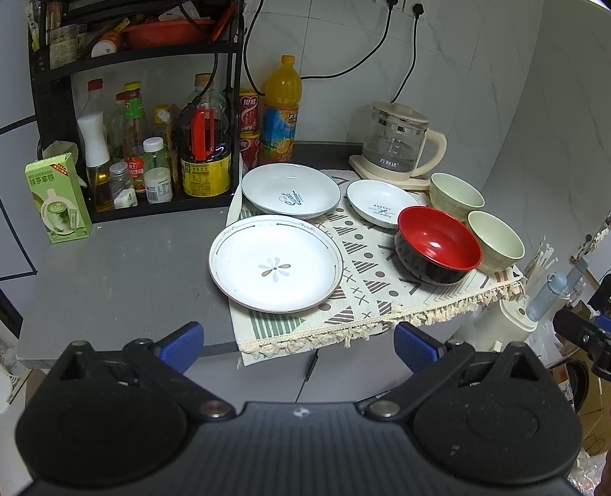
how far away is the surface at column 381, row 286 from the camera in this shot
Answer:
approx. 45.4 centimeters
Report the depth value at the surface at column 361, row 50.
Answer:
approx. 60.9 centimeters
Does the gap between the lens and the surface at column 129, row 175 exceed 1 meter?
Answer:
no
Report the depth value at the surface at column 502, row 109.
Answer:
approx. 87.3 centimeters
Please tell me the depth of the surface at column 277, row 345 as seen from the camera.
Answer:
approx. 36.3 centimeters
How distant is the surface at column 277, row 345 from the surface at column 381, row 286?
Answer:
approx. 19.3 centimeters
